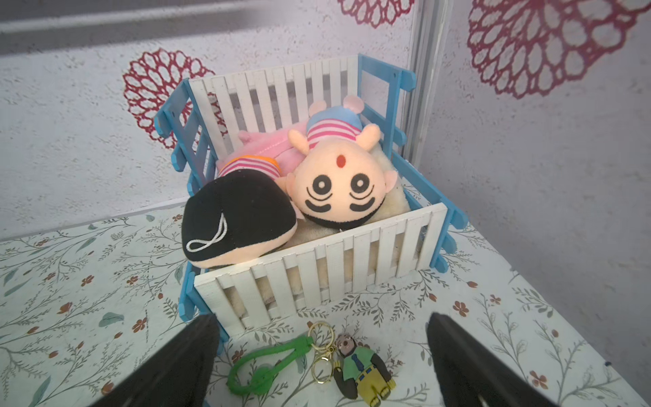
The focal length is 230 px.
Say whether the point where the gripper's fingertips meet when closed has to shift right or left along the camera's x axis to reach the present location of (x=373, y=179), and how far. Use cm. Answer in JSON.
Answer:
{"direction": "right", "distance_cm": 5.9}

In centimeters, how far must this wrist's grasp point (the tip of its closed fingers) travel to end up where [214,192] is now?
16.2

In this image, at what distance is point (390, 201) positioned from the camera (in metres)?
0.305

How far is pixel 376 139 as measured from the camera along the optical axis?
1.015 feet

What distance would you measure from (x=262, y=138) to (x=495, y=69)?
1.183ft

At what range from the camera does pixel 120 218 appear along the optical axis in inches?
18.03

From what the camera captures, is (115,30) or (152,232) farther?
(152,232)

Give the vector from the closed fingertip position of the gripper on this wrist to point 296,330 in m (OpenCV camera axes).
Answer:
(-0.031, 0.094, 0.174)

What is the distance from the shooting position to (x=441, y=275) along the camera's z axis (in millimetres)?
308

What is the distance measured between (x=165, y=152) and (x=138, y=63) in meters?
0.151

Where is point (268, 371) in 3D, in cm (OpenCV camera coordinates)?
(-5.6, 16.8, 23.8)

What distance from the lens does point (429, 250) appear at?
293mm

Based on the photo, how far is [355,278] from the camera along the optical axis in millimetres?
278

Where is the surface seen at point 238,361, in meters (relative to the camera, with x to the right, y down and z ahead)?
(-0.090, 0.164, 0.247)

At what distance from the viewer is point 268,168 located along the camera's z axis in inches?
11.89

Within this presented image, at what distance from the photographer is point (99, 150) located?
432 mm

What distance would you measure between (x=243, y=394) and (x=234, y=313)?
71mm

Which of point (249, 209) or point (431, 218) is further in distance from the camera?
point (431, 218)

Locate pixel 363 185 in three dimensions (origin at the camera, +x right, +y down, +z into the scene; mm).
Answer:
(46, -15, 257)

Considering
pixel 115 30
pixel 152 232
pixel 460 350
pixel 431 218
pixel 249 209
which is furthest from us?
pixel 152 232

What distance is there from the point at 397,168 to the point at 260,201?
0.740 feet

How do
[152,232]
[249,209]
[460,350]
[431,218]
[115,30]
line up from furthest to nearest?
[152,232] → [115,30] → [431,218] → [249,209] → [460,350]

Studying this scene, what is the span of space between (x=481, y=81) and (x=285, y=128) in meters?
0.313

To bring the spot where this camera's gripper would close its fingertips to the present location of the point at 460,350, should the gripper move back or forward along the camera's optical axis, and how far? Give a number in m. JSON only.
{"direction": "back", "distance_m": 0.020}

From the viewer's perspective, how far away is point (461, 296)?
0.285 meters

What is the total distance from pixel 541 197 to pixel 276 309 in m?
0.359

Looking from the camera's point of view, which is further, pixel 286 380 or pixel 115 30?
pixel 115 30
